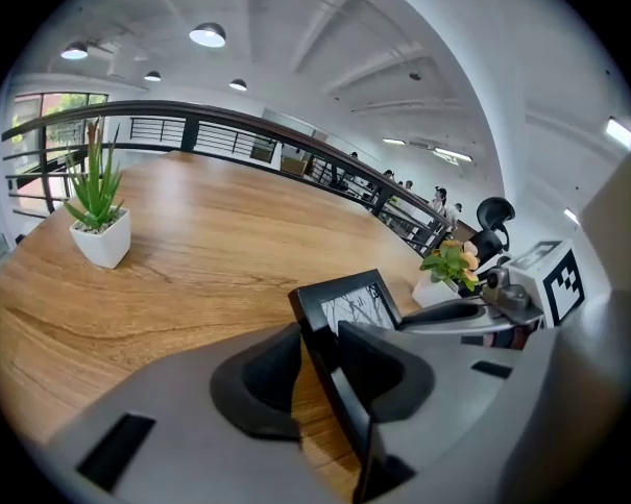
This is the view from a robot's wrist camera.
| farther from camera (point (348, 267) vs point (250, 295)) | Point (348, 267). |
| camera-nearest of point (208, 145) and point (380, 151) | Point (208, 145). |
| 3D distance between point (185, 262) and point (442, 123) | 16.9 ft. |
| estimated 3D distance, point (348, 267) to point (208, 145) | 19.0 ft. |
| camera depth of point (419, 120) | 9.9 ft. |
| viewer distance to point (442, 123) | 8.3 ft. |
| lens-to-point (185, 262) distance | 0.5 ft. |
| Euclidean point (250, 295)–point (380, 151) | 22.9 ft. |
